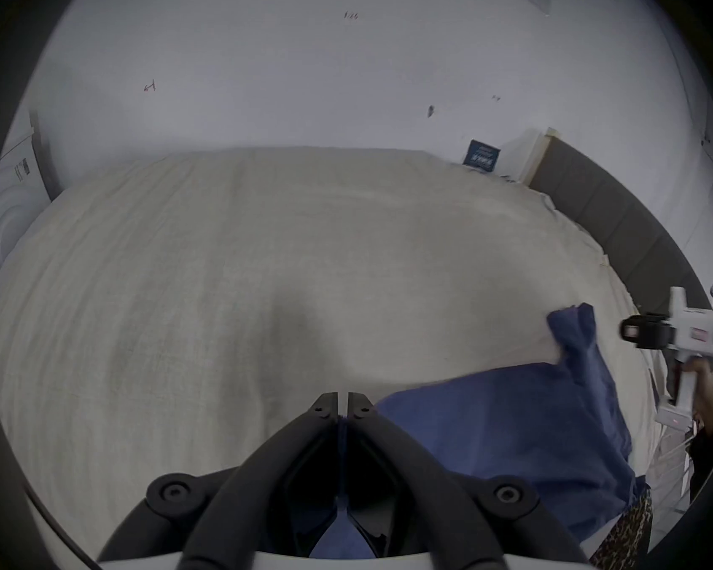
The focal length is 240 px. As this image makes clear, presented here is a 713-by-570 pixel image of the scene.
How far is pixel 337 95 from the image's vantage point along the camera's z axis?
616 mm

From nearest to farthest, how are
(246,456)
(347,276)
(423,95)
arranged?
(246,456) → (347,276) → (423,95)

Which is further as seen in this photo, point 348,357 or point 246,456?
point 348,357

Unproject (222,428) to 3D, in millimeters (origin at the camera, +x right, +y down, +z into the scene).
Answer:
(-114, 124, 160)

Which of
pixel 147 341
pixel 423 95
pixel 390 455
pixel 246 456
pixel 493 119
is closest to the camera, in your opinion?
pixel 390 455

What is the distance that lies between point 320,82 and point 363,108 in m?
0.169

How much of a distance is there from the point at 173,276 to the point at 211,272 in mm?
56

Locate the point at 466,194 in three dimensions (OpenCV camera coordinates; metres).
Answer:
(0.296, -0.242, 0.573)

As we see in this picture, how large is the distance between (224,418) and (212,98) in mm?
870

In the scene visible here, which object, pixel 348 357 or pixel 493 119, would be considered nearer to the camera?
pixel 348 357

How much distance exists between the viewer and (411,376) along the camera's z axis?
0.231m

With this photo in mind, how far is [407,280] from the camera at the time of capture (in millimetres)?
319

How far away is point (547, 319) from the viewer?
0.325 m

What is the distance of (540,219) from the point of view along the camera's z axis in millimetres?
607

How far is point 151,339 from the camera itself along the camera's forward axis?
0.620 feet

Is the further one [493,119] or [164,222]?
[493,119]

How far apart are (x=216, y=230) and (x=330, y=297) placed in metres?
0.211

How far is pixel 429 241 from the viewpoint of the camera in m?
0.391

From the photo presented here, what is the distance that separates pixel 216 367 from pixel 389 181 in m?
0.516

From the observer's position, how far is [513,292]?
0.351 m

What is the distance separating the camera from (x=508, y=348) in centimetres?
27.6

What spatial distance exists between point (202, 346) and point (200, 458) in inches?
4.36

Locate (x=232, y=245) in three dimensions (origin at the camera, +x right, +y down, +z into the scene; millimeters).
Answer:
(-172, -56, 301)
